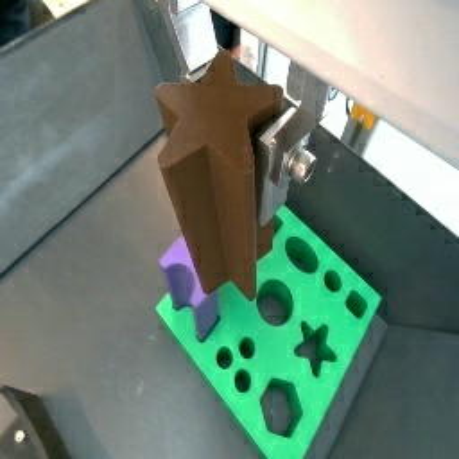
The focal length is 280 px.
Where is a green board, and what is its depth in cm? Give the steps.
Pixel: (309, 314)
Endpoints: (216, 390), (362, 280)
Span in the image = sqrt((362 - 216)**2 + (390 - 280)**2) = 183 px
Physical span ~ 24.2 cm
Depth = focal length * physical span / span in the image = 280 * 24.2 / 183 = 37.0 cm
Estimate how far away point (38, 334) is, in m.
0.420
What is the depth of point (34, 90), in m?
0.466
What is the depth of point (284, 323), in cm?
41.7
